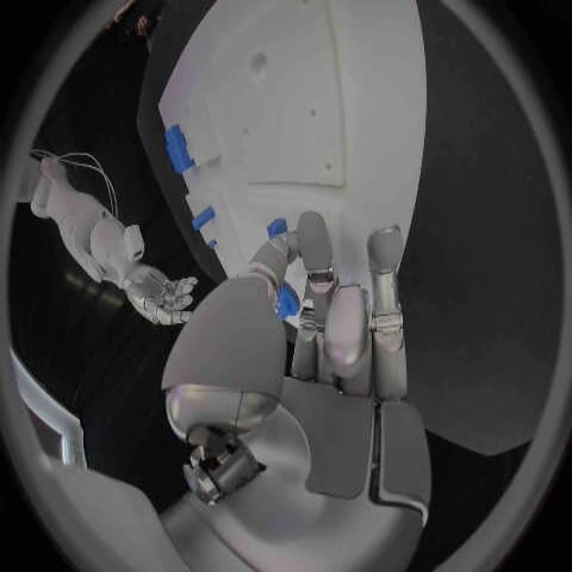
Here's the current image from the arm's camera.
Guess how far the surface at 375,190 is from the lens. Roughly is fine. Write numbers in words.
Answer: nine centimetres
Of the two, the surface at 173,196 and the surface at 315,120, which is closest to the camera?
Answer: the surface at 315,120
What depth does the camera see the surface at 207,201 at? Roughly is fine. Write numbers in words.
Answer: twenty-three centimetres
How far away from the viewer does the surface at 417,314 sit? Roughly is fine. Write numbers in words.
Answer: thirteen centimetres
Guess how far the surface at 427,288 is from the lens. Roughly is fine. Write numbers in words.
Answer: eleven centimetres
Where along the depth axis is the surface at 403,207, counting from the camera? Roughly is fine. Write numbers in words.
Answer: nine centimetres
